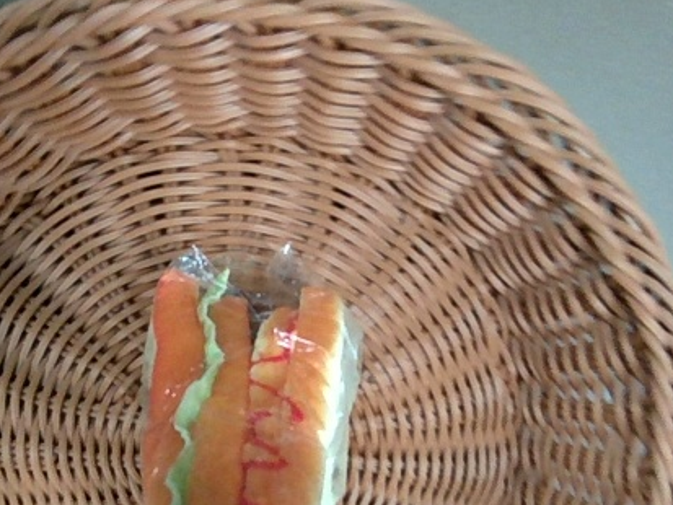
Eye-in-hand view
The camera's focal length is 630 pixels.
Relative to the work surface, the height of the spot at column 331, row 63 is 4.5 centimeters.
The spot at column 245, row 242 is 1.6 centimeters above the work surface.
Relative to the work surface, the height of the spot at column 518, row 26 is 0.0 centimeters.
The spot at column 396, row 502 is 1.8 centimeters above the work surface.
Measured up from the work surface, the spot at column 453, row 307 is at 1.7 centimeters.
